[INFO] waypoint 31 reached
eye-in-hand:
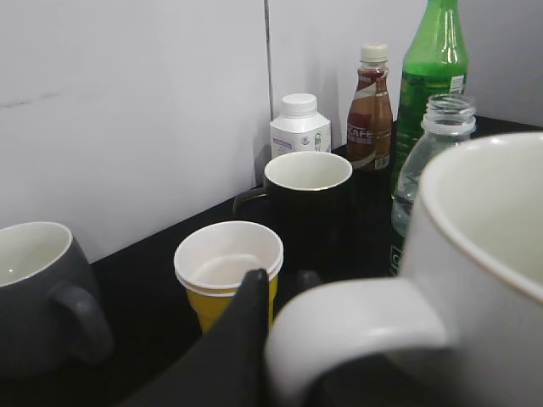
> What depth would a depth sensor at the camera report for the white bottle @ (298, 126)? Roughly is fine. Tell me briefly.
Somewhere near 16 inches.
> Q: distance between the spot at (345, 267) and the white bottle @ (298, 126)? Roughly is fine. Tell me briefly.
~6 inches
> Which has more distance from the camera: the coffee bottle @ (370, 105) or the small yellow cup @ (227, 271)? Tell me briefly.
The coffee bottle is deeper.
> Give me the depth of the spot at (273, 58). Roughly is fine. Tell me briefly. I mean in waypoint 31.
The depth is 18 inches.
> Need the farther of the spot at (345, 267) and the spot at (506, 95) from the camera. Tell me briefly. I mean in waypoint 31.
The more distant is the spot at (506, 95).
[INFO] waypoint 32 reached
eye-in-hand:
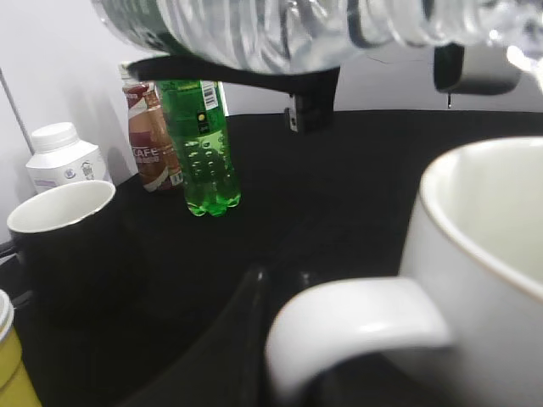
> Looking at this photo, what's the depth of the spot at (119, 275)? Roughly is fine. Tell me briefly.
I'd say 12 inches.
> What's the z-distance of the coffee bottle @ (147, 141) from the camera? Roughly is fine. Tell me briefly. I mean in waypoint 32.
18 inches.
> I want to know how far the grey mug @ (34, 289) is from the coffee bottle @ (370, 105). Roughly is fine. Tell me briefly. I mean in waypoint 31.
15 inches or so.
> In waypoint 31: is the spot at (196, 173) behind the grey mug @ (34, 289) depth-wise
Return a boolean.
true
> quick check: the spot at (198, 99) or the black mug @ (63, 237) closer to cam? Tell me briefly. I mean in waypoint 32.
It looks like the black mug @ (63, 237) is nearer.
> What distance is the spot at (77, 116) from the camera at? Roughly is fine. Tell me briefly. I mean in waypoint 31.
I'd say 13 inches.
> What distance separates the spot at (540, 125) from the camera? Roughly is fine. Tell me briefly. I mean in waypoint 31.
24 inches from the camera.
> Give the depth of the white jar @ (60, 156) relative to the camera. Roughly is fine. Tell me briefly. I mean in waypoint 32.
14 inches from the camera.
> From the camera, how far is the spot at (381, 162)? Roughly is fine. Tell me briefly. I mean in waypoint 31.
I'd estimate 20 inches.
